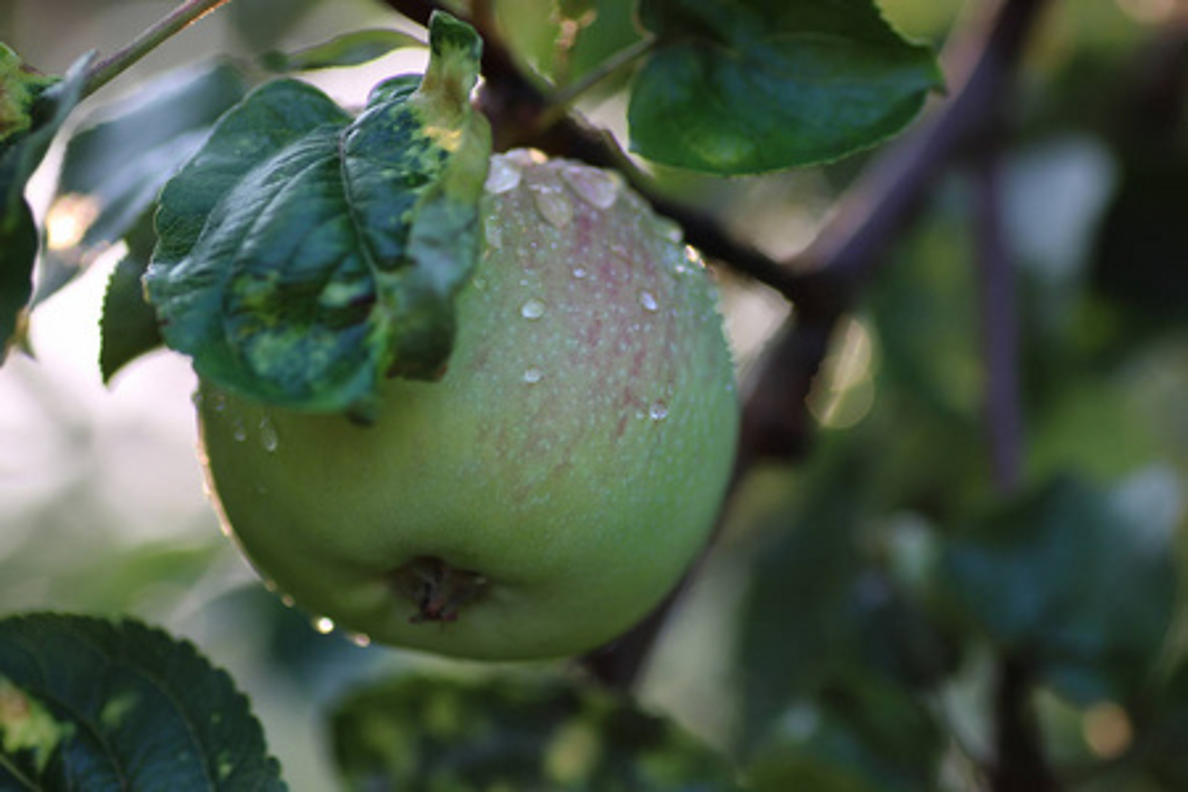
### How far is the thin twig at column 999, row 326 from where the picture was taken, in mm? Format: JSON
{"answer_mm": 470}

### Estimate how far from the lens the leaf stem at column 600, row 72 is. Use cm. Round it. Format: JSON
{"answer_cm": 30}

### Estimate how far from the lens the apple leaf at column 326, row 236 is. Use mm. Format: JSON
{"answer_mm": 252}

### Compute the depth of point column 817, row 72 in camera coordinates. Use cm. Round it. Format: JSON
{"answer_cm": 30}

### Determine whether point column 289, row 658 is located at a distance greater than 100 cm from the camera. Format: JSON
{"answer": false}

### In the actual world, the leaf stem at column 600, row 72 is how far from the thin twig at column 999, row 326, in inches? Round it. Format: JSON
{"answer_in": 8}

